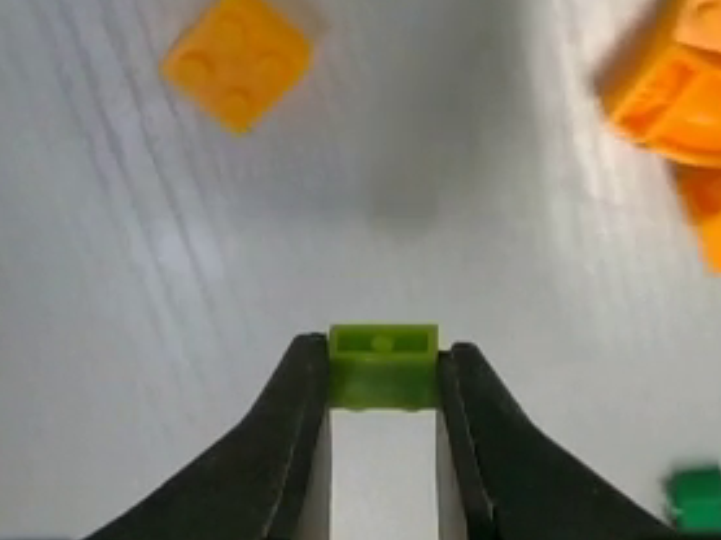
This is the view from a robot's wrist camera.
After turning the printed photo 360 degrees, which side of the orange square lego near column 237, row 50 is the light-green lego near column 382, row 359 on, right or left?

Right

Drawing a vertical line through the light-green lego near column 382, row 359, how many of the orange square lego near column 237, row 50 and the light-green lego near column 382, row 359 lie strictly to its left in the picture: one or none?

One

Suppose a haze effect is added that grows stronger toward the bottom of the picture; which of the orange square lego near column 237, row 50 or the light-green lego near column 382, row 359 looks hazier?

The light-green lego

